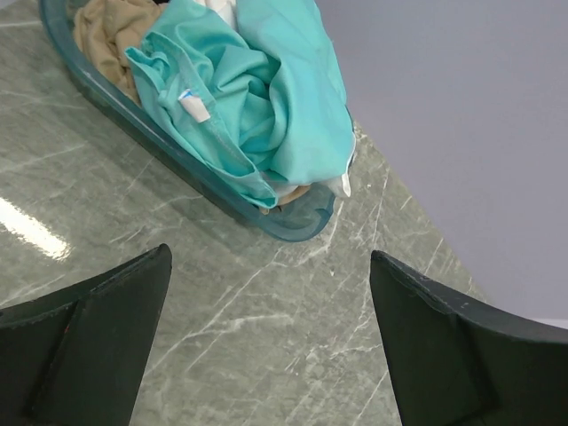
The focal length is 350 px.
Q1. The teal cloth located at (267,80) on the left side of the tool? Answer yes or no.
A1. yes

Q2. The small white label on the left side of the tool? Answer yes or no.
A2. yes

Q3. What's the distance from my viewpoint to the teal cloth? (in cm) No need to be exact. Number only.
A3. 33

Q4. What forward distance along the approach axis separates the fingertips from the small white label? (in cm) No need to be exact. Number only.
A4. 17

